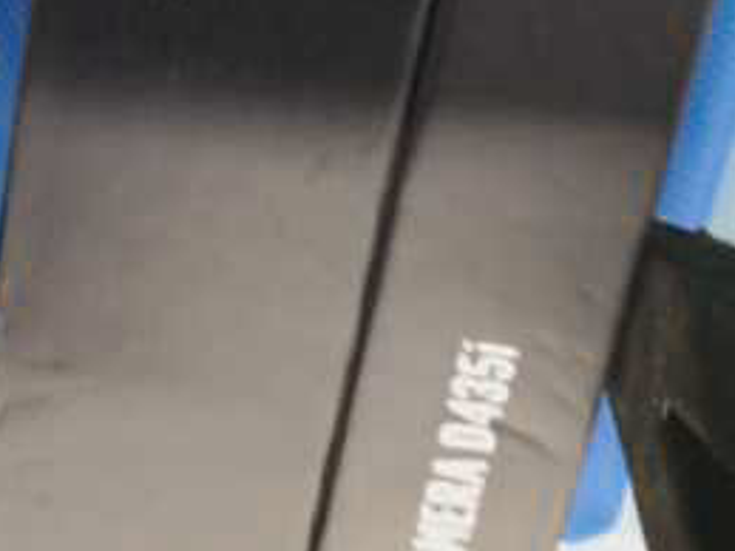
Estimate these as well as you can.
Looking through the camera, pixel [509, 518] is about 6.1 inches away.
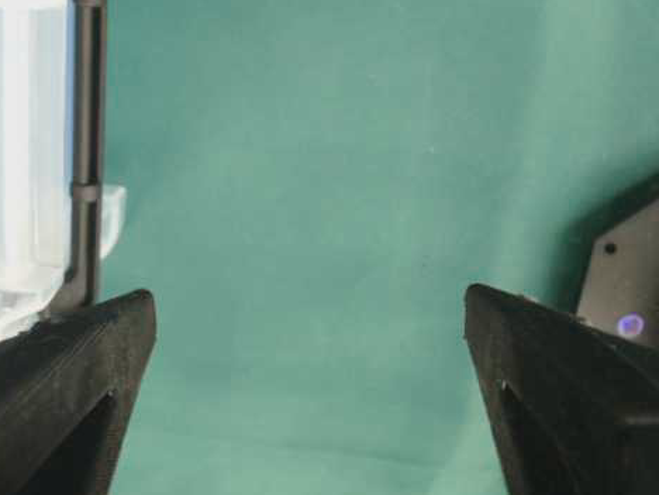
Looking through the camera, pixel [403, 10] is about 14.2 inches away.
